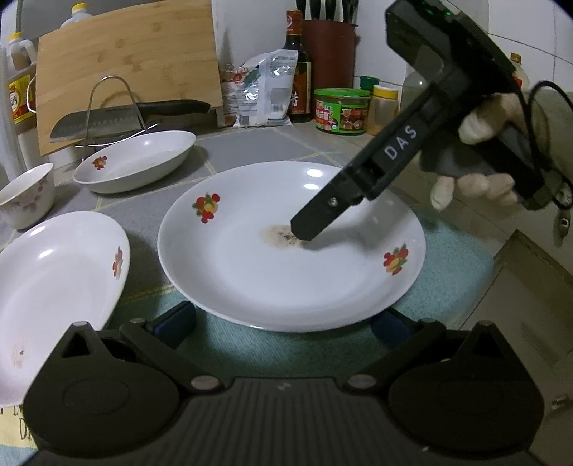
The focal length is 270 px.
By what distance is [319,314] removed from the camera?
0.141 meters

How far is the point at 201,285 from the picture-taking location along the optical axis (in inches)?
5.86

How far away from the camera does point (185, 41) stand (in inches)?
14.04

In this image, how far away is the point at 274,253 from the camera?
18.8cm

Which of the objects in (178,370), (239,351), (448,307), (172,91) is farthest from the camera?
(172,91)

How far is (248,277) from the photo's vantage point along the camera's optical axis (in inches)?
6.66

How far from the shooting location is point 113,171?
0.323 metres

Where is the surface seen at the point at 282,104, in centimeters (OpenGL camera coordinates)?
(-0.3, 25.1, -45.1)

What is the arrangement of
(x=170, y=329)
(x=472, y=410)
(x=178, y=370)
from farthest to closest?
1. (x=170, y=329)
2. (x=178, y=370)
3. (x=472, y=410)

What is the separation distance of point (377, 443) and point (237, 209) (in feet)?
0.667

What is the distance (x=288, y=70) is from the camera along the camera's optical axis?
42.1 cm

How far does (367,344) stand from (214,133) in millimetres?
442

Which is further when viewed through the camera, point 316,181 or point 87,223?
point 316,181

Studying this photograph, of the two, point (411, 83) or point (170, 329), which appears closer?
point (170, 329)

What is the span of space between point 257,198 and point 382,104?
0.341 metres

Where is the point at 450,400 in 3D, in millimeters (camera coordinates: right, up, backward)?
(40, -38, -45)

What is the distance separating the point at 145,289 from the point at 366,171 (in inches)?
6.13

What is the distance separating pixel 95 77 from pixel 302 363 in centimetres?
50.7

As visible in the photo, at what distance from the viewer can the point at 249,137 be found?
41.4cm

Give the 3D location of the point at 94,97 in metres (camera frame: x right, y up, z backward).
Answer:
(-0.321, 0.240, -0.317)

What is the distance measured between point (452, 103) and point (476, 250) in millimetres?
150

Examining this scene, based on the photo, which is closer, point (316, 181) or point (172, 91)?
point (316, 181)

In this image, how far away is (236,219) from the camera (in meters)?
0.215
